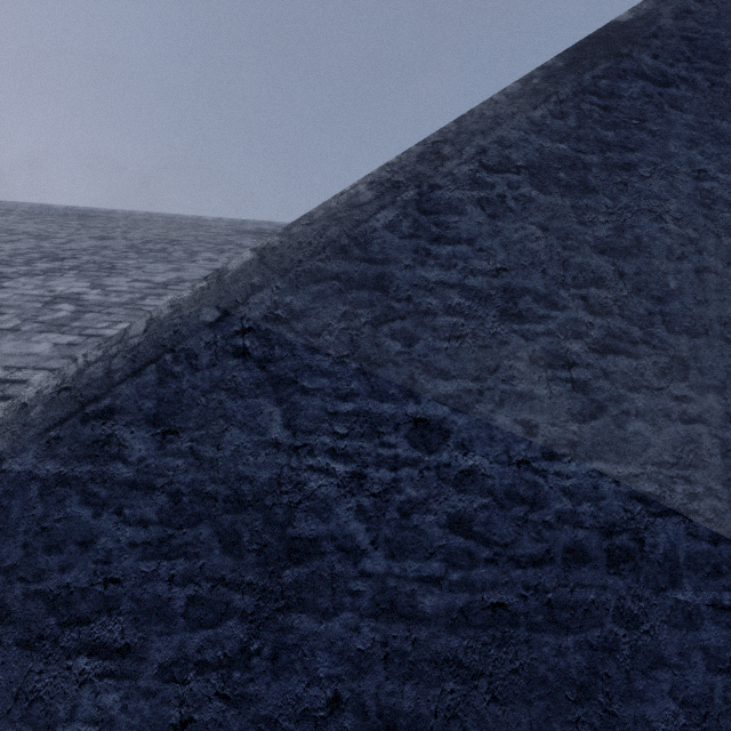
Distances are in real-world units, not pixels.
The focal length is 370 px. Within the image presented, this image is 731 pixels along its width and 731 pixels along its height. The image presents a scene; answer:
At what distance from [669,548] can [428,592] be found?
1.37 metres

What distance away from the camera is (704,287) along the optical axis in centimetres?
237

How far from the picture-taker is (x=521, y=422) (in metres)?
2.07

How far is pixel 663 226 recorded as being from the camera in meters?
2.44

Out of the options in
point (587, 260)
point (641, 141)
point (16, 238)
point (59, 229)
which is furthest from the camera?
point (59, 229)

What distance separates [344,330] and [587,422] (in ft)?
4.92

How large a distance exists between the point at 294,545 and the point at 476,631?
40.2 inches

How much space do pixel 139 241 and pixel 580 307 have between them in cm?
800

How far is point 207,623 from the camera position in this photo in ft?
5.74

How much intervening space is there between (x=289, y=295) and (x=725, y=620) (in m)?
2.98

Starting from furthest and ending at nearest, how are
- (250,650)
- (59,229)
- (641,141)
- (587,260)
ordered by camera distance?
(59,229) → (641,141) → (587,260) → (250,650)

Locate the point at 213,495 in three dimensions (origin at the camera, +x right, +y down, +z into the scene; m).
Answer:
(-0.78, 0.66, 1.86)

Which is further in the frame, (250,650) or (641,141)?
(641,141)

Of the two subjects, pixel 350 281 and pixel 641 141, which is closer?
pixel 350 281

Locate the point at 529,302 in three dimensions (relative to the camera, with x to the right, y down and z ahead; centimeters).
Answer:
(100, -39, 223)

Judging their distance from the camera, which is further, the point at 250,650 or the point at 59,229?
the point at 59,229

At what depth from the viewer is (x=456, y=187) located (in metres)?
2.36

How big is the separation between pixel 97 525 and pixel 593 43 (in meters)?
4.56

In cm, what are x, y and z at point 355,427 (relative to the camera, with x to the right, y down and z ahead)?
(-5, 34, 199)

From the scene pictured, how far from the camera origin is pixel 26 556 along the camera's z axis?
5.68ft

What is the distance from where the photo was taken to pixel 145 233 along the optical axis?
8.04m

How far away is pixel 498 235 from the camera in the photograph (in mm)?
2312

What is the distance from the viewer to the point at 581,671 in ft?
6.08
